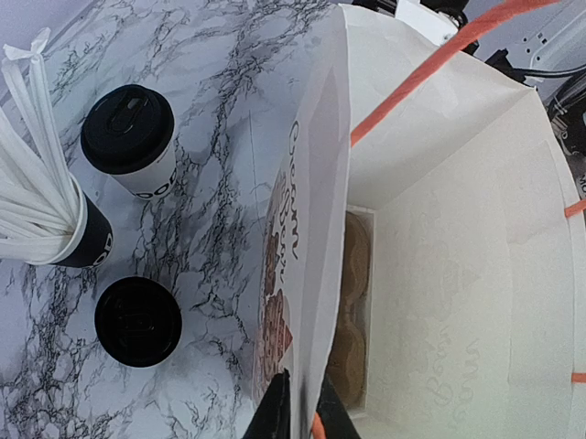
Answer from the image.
Question: What's the camera's distance to the marble-patterned tabletop seen at (230, 183)?
Answer: approx. 35.5 cm

Question: Which is closest to the camera between the spot at (192, 303) and the spot at (275, 173)?
Answer: the spot at (192, 303)

Question: So how far away from us is the spot at (203, 234) in this picture?
Answer: approx. 33.3 cm

Question: Which is at less depth: the spot at (376, 322) or the spot at (200, 130)?
Answer: the spot at (376, 322)

Question: What's the camera's distance to the spot at (544, 281)?
Answer: approx. 12.4 cm

